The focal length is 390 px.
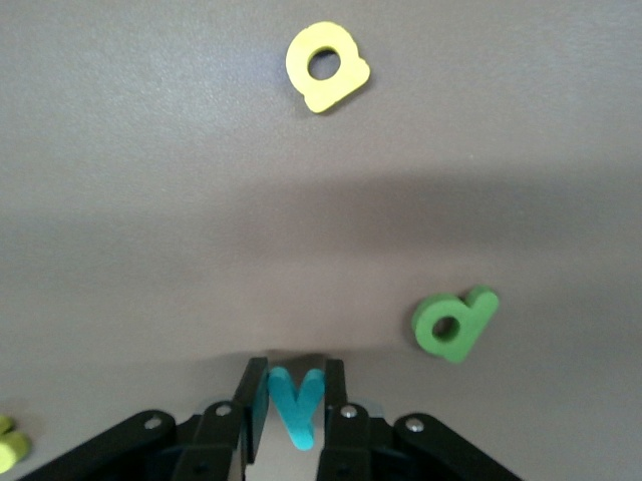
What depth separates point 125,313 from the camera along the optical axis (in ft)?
0.535

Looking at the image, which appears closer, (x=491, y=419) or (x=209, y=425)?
(x=209, y=425)

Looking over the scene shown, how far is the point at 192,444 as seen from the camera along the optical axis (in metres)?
0.099

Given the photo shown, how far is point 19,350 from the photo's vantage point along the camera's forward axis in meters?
0.170

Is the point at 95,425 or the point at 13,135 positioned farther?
the point at 95,425

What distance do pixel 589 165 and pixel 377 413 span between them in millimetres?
129

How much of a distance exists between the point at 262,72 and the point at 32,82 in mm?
86

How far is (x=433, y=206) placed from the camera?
146mm

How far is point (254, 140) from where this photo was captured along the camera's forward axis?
0.471ft

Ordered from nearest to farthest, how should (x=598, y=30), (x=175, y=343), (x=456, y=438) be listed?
(x=456, y=438), (x=598, y=30), (x=175, y=343)

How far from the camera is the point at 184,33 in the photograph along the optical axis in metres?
0.136

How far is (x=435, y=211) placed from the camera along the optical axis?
147 millimetres

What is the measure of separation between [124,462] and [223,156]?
0.101 metres

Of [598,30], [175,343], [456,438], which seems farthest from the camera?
[175,343]

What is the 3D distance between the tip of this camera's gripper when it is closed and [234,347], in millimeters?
31

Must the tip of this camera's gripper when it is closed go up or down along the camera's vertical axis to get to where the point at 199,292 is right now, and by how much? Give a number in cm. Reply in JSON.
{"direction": "up", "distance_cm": 3.9}

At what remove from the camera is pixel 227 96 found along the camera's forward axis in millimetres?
140

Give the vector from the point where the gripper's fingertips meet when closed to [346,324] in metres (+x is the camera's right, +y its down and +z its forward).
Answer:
(0.020, -0.026, -0.005)

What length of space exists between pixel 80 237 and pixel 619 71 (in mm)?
209

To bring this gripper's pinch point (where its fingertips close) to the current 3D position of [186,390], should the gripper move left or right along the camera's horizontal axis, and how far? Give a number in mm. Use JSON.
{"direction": "left", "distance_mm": 50}

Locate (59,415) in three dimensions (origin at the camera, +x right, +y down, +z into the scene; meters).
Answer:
(-0.121, 0.080, 0.177)

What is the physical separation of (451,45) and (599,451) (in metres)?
0.180

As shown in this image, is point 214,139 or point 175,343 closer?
point 214,139

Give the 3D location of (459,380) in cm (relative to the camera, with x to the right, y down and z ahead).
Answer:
(5.8, 5.8, 16.3)

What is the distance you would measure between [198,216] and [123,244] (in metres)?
0.033

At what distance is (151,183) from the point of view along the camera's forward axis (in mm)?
149

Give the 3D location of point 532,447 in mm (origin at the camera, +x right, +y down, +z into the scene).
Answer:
(92, 90, 169)
